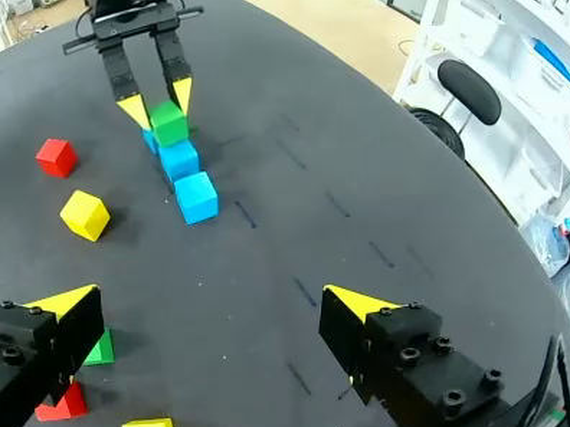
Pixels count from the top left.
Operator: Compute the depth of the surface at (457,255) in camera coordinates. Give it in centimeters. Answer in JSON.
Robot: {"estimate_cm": 29.2}
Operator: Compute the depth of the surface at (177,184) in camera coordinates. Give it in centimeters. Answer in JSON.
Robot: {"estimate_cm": 24.6}
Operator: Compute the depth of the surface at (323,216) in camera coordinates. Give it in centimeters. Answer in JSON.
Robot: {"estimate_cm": 29.0}
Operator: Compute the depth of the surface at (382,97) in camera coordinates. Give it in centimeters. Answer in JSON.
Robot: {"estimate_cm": 41.3}
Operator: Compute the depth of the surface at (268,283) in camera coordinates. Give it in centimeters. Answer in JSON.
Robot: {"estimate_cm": 24.7}
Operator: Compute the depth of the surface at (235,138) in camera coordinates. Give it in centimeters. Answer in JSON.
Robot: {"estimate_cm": 32.5}
